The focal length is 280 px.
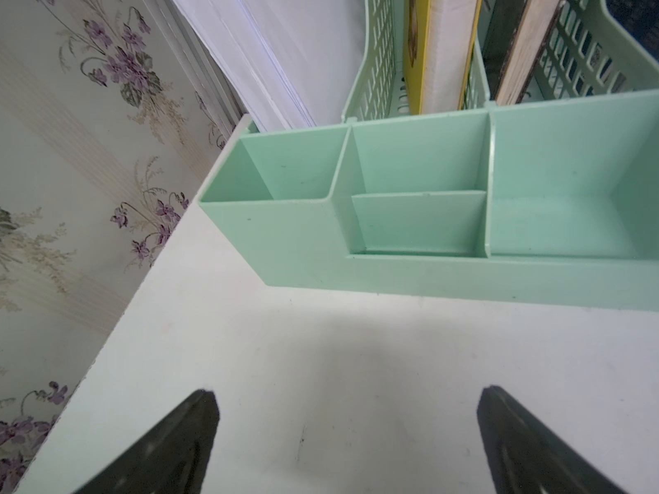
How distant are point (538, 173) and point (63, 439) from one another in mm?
382

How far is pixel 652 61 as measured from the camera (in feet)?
0.427

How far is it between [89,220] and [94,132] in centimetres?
8.8

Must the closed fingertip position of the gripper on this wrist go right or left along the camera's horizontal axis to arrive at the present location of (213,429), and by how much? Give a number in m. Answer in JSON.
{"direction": "left", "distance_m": 0.048}

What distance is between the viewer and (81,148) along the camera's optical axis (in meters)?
0.301

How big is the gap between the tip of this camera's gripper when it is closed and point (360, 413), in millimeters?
83

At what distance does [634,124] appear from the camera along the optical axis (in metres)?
0.131

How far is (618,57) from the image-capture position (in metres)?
0.155

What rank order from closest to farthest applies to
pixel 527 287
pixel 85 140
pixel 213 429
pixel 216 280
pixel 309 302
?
pixel 213 429, pixel 527 287, pixel 309 302, pixel 216 280, pixel 85 140

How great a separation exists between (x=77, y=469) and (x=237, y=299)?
14.2 centimetres

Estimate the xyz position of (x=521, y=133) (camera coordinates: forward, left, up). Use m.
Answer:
(0.151, -0.112, 0.061)

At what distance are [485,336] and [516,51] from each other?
0.206 metres

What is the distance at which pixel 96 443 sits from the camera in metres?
0.210

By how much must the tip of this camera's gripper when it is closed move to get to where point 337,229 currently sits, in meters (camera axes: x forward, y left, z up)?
(0.062, 0.002, 0.059)

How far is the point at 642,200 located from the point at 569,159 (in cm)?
4.2

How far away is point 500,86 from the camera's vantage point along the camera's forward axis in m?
0.226

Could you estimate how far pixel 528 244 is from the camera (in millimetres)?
175

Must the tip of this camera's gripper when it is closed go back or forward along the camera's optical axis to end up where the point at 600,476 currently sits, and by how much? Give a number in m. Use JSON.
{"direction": "back", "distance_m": 0.040}

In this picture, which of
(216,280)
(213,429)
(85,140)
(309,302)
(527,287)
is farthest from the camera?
(85,140)

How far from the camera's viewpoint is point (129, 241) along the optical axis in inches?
13.54

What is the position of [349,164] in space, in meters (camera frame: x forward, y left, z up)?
(0.171, -0.013, 0.048)

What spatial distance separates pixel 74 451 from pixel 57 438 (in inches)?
1.15

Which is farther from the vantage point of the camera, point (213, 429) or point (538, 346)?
point (538, 346)

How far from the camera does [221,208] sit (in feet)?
0.544

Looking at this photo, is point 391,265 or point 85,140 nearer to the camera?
point 391,265

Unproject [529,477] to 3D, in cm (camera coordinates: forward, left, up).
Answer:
(6.9, -5.3, -5.7)

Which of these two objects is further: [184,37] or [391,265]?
[184,37]
